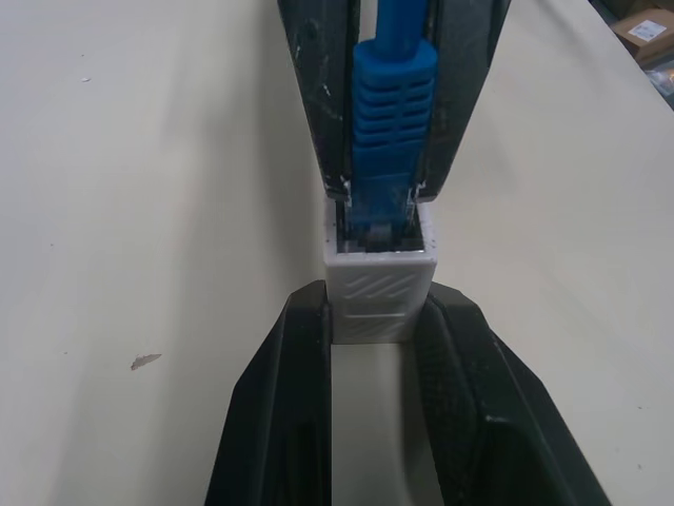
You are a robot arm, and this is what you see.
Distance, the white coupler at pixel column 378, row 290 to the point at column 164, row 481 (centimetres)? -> 5.8 centimetres
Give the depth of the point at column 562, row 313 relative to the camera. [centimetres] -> 10.2 centimetres
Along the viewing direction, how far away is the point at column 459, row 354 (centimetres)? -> 6.7 centimetres
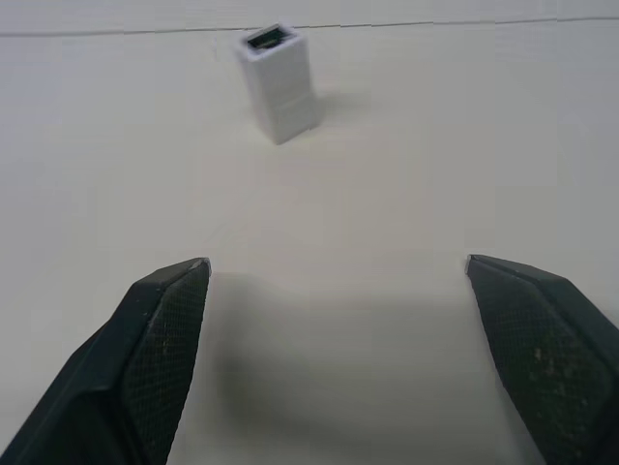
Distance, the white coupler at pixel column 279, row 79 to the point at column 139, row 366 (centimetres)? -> 9.2 centimetres
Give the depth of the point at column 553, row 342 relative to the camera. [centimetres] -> 6.5 centimetres
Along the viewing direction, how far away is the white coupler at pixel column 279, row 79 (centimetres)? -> 11.9 centimetres
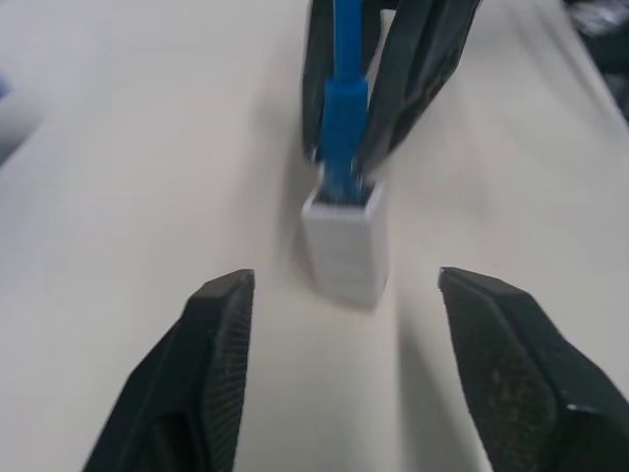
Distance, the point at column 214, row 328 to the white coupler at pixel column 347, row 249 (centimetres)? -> 5.6 centimetres
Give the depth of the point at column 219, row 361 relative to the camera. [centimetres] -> 6.7 centimetres
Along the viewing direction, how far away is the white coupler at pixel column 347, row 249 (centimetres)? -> 11.8 centimetres
